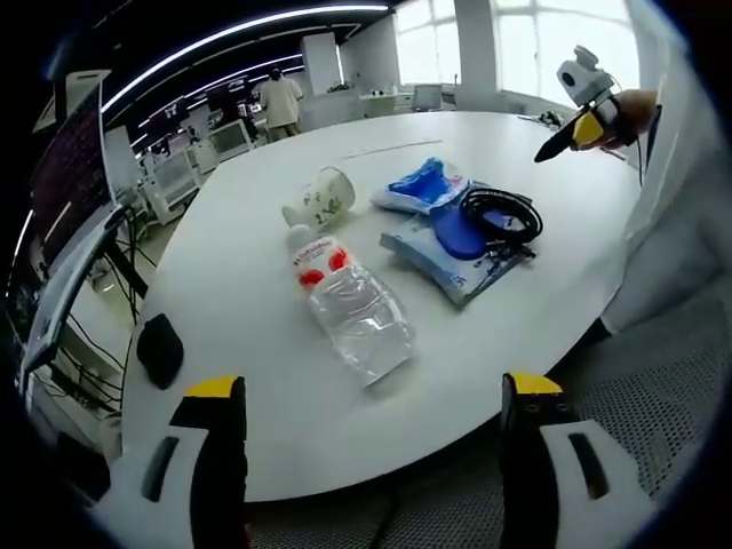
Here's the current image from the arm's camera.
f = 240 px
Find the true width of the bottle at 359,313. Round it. My estimate is 5 centimeters.
